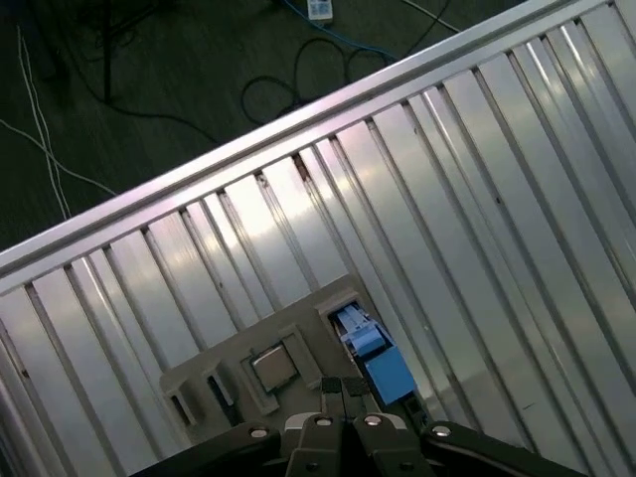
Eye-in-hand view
- the chip seen at <270, 367> how wide
a: 2.0 centimeters
b: 1.2 centimeters
c: 3.3 centimeters
- c
- hey which is further back, the disk seen at <378, 363> or the holder seen at <234, 343>
a: the disk
b: the holder
- b
